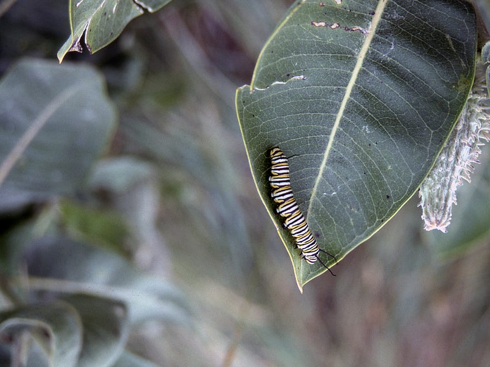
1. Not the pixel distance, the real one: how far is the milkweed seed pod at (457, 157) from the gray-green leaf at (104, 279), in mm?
230 millimeters
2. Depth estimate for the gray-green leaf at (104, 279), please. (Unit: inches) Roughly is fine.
14 inches
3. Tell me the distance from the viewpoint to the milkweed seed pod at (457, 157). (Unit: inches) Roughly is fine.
8 inches
